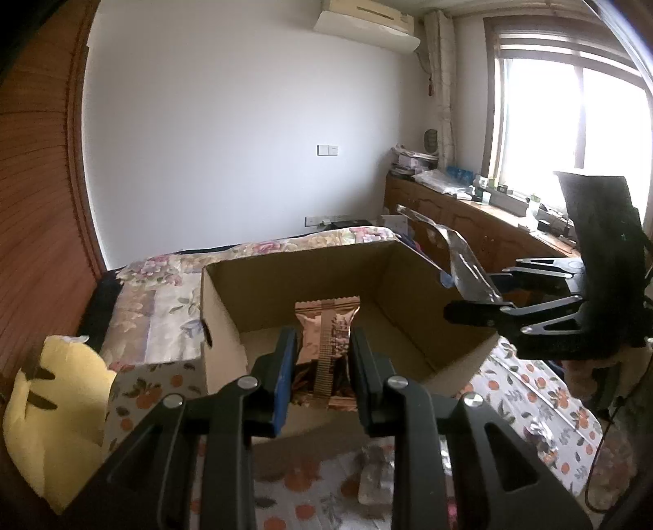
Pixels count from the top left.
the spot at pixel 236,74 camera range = 1.3 metres
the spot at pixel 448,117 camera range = 1.6 metres
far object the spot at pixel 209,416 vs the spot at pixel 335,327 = the spot at pixel 335,327
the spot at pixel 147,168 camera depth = 1.4 metres
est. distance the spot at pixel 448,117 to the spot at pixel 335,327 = 2.2 metres
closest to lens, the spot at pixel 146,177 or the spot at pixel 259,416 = the spot at pixel 259,416
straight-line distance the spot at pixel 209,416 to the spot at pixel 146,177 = 2.0 metres
